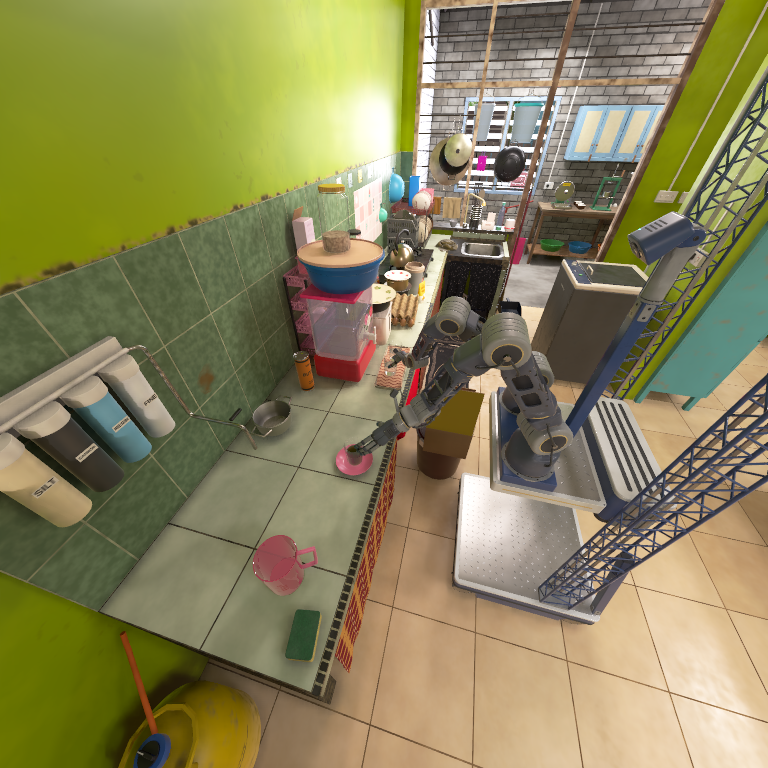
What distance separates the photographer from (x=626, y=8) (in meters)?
3.486

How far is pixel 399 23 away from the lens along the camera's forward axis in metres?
2.387

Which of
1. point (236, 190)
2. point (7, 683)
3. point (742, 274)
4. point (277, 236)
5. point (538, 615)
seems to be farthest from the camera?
point (742, 274)

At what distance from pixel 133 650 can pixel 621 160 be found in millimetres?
6372

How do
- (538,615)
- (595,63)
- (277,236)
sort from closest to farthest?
(277,236), (538,615), (595,63)

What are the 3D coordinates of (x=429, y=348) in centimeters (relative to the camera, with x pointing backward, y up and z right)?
(-117.1, 13.8, 17.6)

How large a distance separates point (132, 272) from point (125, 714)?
1335 millimetres

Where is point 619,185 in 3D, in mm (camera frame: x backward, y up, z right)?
(-4477, 2941, 3489)

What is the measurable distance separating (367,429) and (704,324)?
240.3cm

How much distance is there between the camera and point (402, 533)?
5.649 ft

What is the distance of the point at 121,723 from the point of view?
93.4 centimetres

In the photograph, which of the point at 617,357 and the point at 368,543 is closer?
the point at 617,357

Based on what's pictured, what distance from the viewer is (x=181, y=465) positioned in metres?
0.988

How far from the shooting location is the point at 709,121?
2.428m

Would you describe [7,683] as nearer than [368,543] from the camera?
Yes

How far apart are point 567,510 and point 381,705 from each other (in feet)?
4.096

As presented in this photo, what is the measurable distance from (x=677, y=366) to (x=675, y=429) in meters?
0.484

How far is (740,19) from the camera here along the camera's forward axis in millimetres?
2102

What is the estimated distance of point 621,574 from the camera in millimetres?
1005

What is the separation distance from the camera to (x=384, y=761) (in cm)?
110.9

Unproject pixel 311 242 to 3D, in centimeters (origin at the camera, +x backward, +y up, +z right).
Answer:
(-130.9, 61.3, -31.4)

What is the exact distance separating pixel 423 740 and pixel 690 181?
14.219 feet

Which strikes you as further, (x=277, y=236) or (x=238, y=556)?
(x=277, y=236)
